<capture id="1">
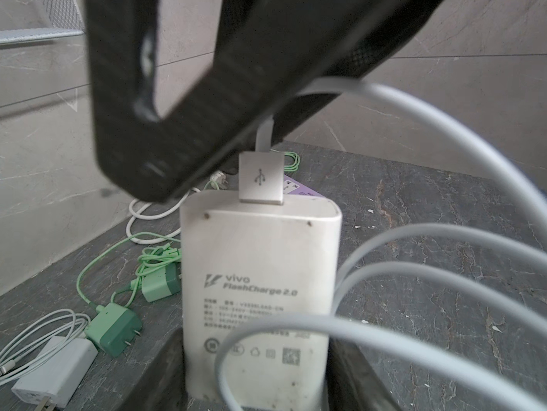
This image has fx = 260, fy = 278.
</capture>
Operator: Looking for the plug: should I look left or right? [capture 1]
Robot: left
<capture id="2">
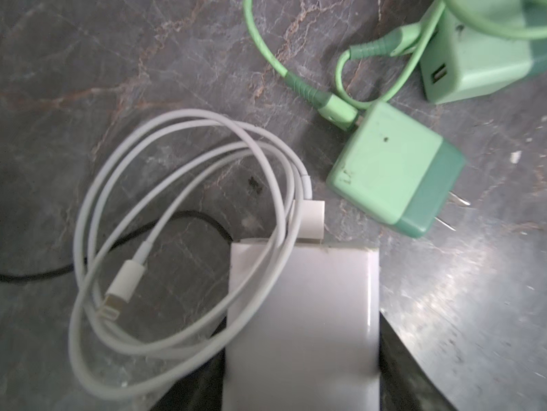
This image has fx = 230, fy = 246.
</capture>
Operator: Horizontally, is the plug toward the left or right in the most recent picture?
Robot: right
